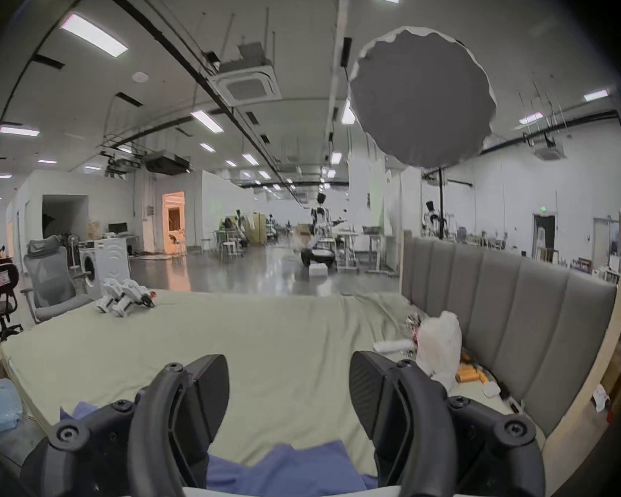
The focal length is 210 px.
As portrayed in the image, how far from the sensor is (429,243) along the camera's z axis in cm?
90.6

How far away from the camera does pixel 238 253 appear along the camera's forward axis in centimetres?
624.2

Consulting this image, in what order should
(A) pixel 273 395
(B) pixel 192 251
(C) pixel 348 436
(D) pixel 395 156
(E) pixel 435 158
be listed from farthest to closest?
(B) pixel 192 251
(D) pixel 395 156
(E) pixel 435 158
(A) pixel 273 395
(C) pixel 348 436

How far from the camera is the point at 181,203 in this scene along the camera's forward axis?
7034mm

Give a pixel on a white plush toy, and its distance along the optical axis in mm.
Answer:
(438,342), 482 mm

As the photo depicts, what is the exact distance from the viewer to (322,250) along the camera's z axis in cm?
441.5

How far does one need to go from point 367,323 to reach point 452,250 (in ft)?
1.531

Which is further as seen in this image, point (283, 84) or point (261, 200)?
point (261, 200)

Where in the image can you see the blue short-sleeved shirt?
(283,470)

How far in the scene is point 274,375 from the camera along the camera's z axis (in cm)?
52.3

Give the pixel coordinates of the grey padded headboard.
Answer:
(507,323)

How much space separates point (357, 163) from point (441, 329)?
6.456 m

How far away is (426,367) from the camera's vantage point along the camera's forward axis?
0.497 meters

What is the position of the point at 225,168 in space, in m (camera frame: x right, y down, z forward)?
(-3.428, -3.333, 7.814)

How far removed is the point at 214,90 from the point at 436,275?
204.21 inches

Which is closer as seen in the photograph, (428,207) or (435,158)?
(435,158)

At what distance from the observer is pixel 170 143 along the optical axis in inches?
254.15

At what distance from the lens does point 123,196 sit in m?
5.833

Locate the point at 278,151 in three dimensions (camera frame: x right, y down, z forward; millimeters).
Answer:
(-1287, -4197, 8414)

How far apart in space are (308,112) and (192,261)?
250.49 inches
